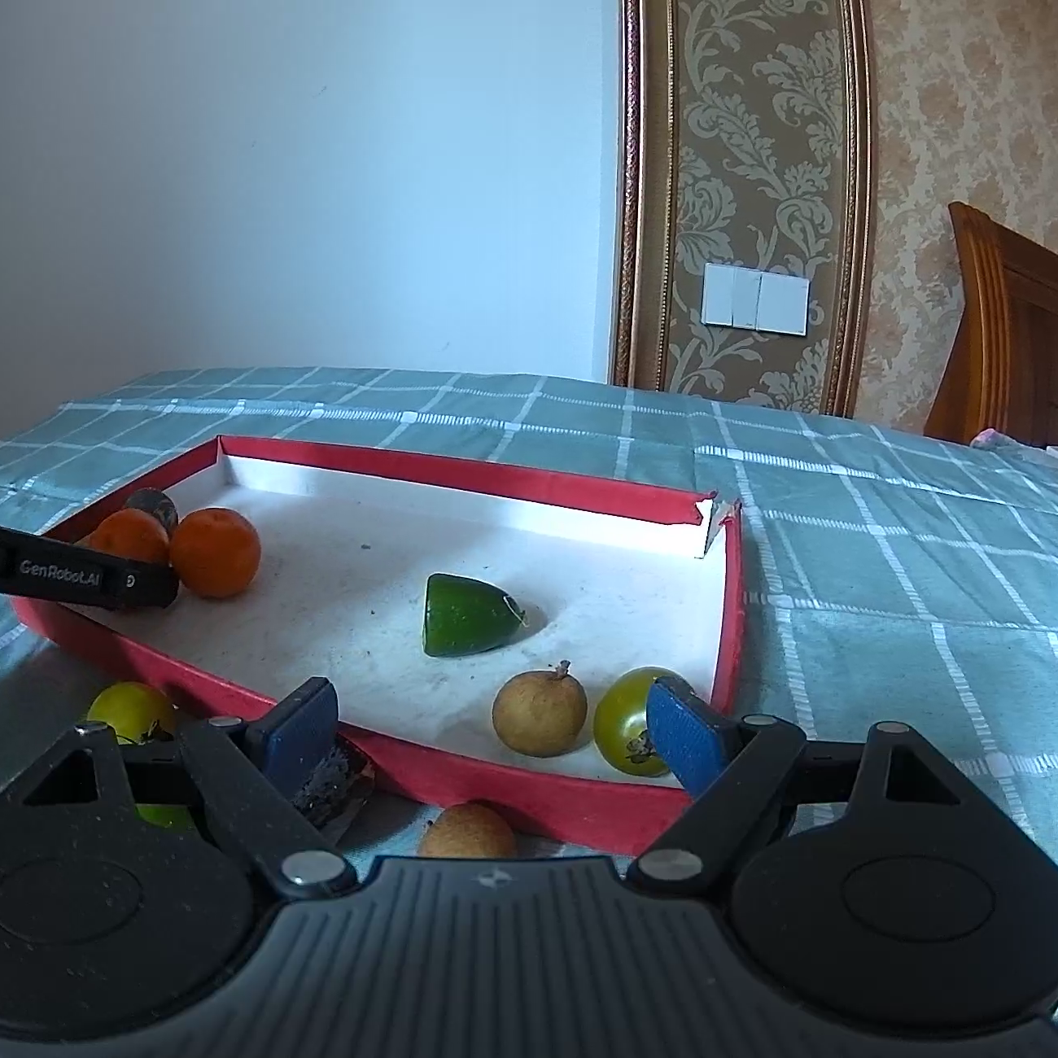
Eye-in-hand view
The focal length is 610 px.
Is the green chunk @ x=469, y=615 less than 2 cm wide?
no

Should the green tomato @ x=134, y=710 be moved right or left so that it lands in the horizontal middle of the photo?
right

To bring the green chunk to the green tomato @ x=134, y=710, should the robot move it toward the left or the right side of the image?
left

